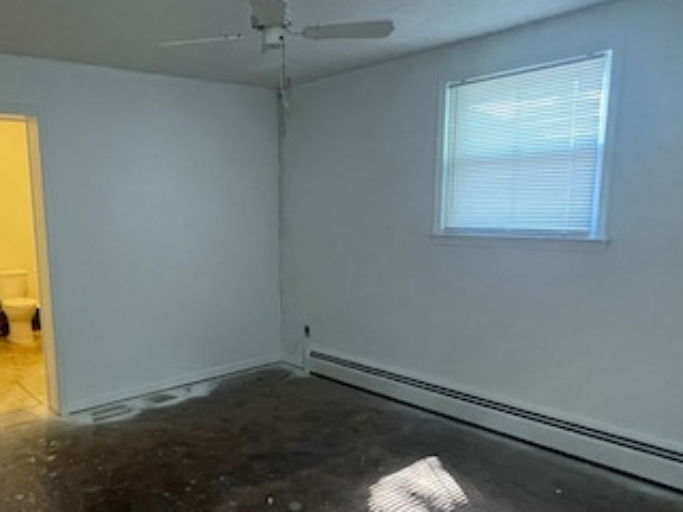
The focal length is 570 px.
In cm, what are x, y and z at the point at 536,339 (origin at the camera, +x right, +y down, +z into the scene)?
(112, 53, 372)

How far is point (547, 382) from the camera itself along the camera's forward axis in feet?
12.1

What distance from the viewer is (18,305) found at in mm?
5489

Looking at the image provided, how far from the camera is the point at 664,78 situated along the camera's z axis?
3.23 meters

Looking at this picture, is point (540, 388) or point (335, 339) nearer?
point (540, 388)

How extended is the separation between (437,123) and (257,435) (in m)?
2.39

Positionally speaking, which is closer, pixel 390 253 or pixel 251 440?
pixel 251 440

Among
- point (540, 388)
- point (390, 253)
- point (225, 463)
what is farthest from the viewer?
point (390, 253)

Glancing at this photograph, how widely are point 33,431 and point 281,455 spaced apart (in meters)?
1.70

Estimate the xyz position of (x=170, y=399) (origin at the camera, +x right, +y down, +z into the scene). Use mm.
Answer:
(-1340, 1117, 4143)

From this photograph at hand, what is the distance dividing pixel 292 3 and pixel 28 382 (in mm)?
3627

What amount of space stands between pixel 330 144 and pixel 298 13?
1.72 m

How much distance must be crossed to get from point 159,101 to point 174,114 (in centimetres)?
15

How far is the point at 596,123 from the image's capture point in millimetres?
3487

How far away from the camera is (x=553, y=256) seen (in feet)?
11.9

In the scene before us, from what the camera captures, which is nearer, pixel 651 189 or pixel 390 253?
pixel 651 189

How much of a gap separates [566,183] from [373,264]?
1451mm

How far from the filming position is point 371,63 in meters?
4.35

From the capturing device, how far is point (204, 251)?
460 centimetres

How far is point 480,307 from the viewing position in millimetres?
3955

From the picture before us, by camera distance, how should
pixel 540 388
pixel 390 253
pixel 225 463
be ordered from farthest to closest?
pixel 390 253, pixel 540 388, pixel 225 463

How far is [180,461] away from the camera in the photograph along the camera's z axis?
311 centimetres

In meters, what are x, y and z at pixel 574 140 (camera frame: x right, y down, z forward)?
(1.23, -0.61, 3.57)
